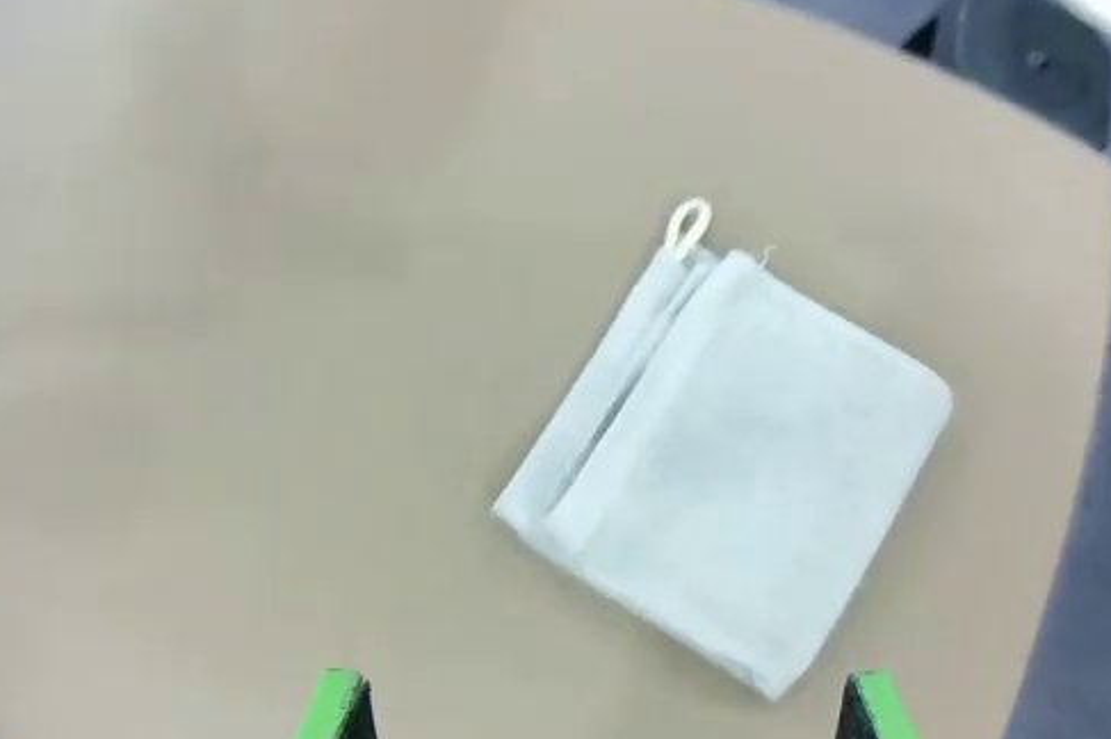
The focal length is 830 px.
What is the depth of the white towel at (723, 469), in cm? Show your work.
True span ~ 18.2 cm
Edge pixels: (635, 611), (824, 309)
Apparent span = sqrt((824 - 635)**2 + (611 - 309)**2) = 356 px
Depth = focal length * true span / apparent span = 830 * 18.2 / 356 = 42.4 cm
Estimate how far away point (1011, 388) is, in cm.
44.5
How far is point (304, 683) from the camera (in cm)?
40.6
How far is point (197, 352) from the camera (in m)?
0.417
